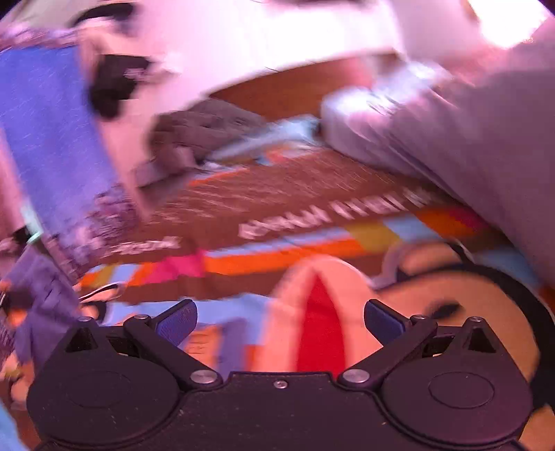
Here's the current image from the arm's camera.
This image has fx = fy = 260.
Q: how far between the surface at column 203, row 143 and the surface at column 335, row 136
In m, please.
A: 0.753
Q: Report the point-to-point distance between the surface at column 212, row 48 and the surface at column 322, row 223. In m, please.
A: 1.884
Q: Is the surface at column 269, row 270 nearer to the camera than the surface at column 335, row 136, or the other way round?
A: surface at column 269, row 270
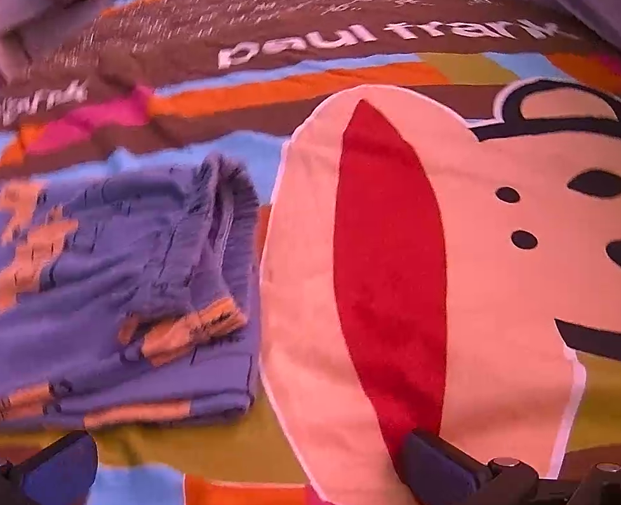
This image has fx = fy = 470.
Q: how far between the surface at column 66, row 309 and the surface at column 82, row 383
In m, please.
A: 0.041
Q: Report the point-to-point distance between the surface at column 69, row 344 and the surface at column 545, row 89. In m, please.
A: 0.381
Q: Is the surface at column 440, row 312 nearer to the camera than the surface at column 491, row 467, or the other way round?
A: surface at column 491, row 467
